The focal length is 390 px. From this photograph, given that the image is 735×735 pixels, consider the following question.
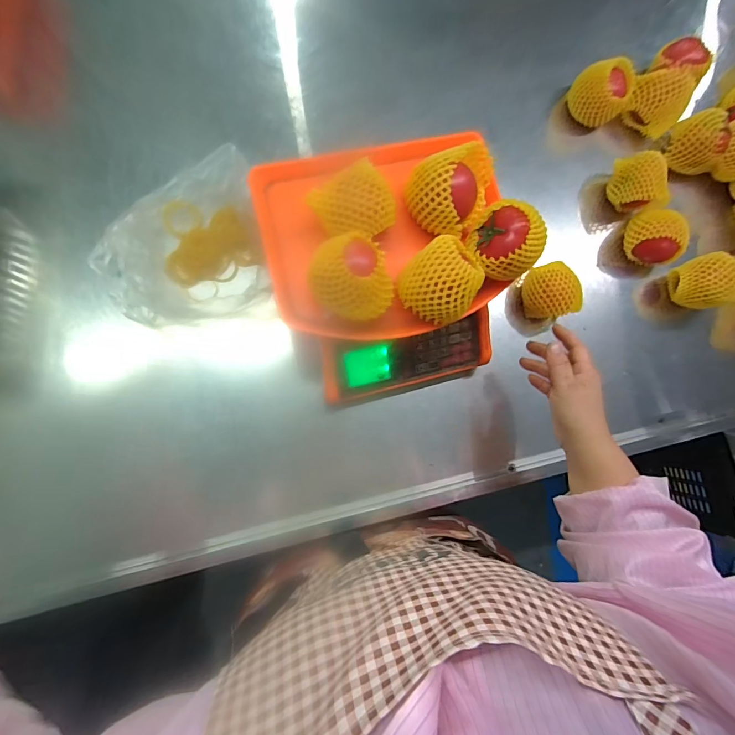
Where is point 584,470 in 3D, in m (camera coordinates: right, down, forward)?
(0.235, 0.112, 0.424)

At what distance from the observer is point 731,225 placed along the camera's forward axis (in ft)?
2.09

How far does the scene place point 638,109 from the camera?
0.60 m

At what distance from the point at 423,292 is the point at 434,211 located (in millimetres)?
93

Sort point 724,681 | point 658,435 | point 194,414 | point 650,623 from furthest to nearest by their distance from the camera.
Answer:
point 658,435 > point 194,414 > point 650,623 > point 724,681

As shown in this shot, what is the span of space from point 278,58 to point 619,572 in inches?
30.70

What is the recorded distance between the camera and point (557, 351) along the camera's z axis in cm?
44.1

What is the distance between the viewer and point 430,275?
0.39 metres

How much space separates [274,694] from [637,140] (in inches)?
33.02

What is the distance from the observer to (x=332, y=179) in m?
0.40

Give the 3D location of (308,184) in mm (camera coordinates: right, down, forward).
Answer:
(-66, -207, 441)

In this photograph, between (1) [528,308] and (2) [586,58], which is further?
(2) [586,58]

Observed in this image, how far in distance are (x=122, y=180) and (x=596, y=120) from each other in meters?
0.70

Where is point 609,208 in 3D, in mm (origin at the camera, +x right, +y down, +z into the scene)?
(387, -253, 625)

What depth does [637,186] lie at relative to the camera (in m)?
0.57

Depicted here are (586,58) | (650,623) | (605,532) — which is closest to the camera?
(650,623)

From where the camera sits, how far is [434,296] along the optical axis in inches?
15.64

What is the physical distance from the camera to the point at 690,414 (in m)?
0.59

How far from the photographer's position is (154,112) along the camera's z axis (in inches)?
21.39

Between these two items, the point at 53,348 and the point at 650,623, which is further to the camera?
the point at 53,348

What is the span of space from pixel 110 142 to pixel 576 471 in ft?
2.38

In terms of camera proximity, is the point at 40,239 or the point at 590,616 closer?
the point at 590,616

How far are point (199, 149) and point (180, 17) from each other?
0.649ft
